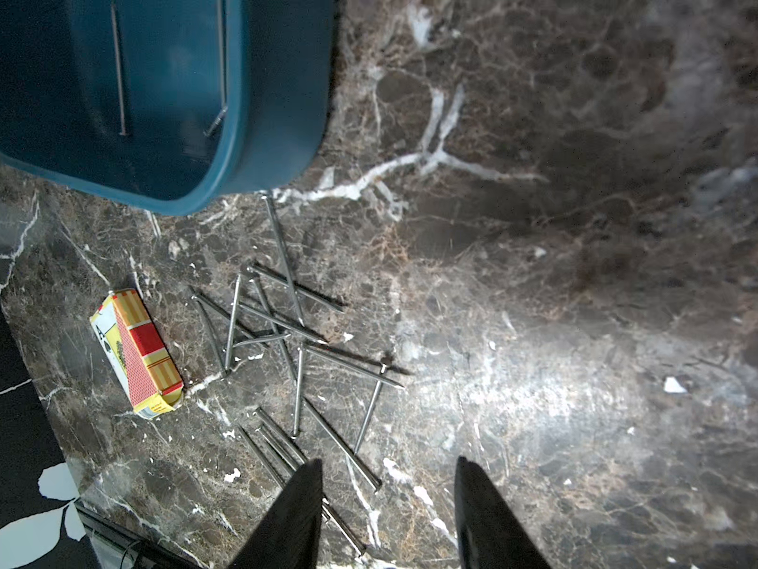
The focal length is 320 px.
- How far to the left or right of where the gripper is pointing is the playing-card pack at (138, 352)?
- left by 8.4 in
- Suppose you drive the end effector forward by 3.9 in. Would you still come up short of the playing-card pack at (138, 352)? Answer yes or no.
- yes
